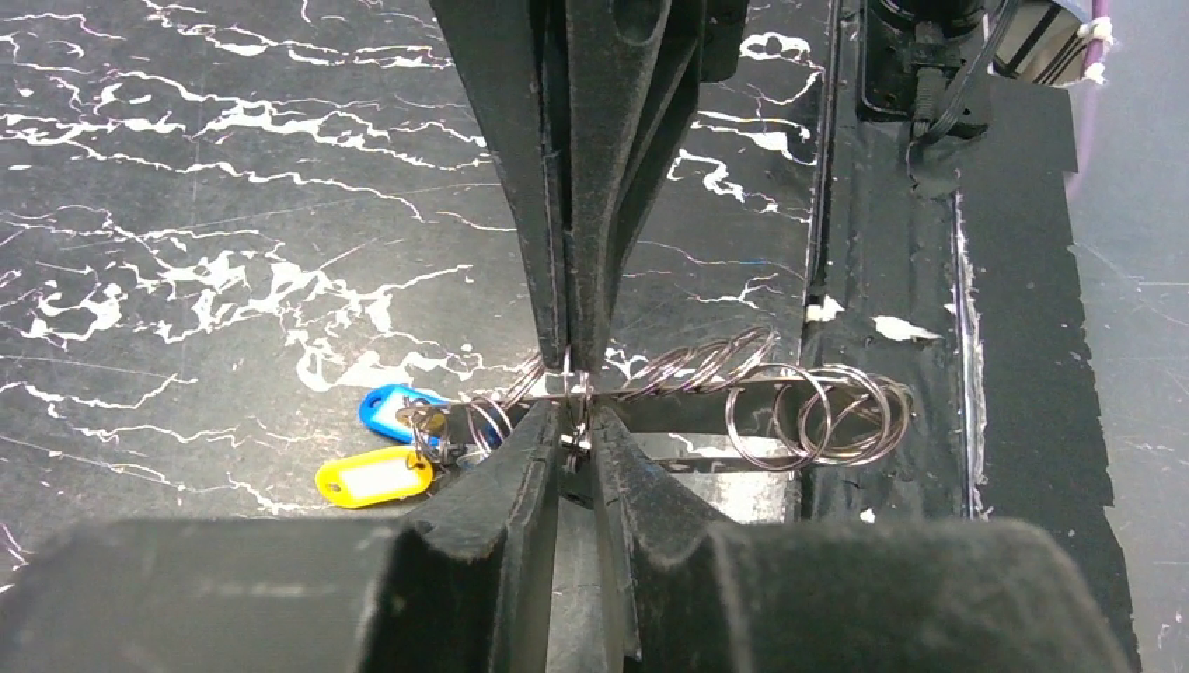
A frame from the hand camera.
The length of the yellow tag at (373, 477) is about 4.6 cm.
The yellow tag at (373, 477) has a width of 2.0 cm.
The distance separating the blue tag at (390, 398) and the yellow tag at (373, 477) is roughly 3.4 cm.
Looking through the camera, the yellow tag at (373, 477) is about 24.0 cm away.
